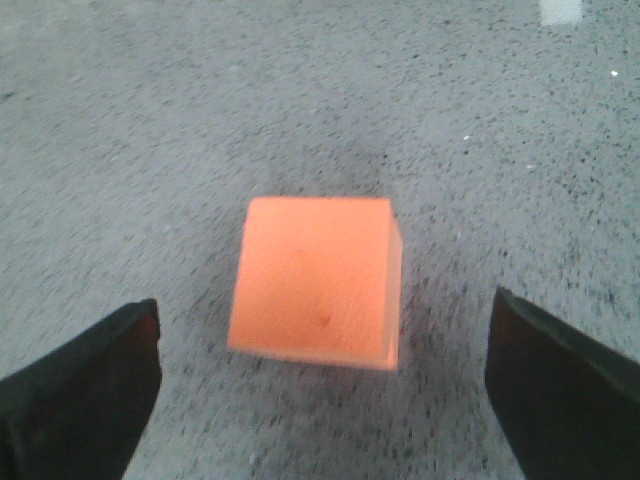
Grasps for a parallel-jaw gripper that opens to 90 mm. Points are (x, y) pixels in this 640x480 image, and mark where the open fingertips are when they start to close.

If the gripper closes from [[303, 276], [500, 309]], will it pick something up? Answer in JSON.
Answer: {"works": false, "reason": "finger_hits_object"}

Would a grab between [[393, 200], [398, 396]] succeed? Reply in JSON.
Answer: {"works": true}

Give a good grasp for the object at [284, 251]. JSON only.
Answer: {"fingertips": [[235, 277], [433, 288]]}

